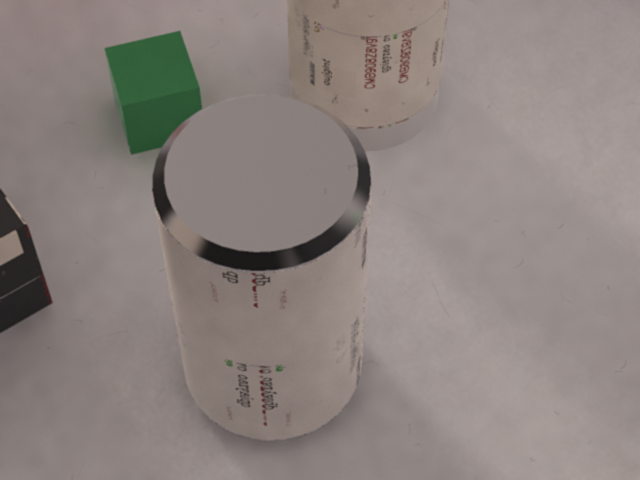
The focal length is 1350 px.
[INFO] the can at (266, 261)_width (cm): 6.3
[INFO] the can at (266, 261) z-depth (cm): 38.7
